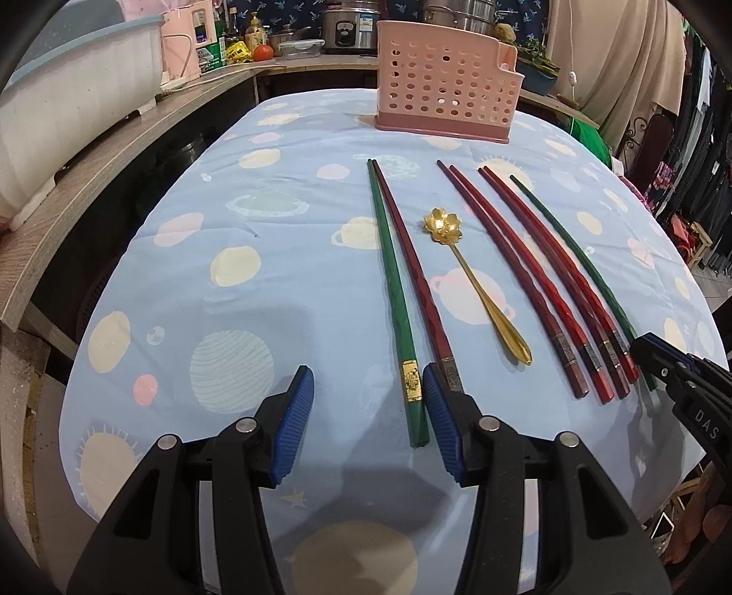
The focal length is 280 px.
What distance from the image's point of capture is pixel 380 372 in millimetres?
130

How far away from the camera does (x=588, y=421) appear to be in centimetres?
10.8

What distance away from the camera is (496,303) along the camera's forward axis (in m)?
0.155

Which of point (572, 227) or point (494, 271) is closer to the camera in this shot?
point (494, 271)

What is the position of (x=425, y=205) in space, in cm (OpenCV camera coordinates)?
(4.5, -7.1, 20.8)

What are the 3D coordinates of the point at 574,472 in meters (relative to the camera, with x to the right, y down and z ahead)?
(0.056, 0.047, 0.049)

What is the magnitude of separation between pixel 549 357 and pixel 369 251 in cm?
12.7

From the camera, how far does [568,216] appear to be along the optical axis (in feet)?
0.711

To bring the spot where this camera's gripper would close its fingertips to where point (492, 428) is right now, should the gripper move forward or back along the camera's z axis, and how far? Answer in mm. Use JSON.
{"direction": "back", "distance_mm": 59}

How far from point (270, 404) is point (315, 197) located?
16.8 cm

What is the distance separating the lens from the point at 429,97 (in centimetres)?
26.7

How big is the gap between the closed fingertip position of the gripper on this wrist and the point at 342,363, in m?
0.012

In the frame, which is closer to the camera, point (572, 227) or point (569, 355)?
point (569, 355)

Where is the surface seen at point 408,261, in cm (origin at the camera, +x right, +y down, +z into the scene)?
(2.6, -2.2, 17.2)

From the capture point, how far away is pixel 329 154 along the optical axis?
0.845ft

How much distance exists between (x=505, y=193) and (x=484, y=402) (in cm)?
19.2

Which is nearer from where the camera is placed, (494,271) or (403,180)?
(494,271)

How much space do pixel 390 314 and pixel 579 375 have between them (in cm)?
11.6

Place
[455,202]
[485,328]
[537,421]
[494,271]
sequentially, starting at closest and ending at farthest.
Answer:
[537,421] < [485,328] < [494,271] < [455,202]

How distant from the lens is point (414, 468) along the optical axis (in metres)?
0.103

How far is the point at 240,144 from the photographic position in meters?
0.284

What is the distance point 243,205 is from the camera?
0.205 metres

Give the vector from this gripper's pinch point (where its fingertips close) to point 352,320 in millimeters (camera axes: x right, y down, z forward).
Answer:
(-7, -23, 16)

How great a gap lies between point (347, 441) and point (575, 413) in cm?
12.2

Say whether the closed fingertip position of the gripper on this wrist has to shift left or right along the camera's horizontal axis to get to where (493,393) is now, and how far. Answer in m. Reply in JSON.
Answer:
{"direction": "right", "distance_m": 0.063}

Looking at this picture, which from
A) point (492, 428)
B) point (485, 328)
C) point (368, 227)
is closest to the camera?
point (492, 428)

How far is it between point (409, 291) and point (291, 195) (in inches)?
5.03
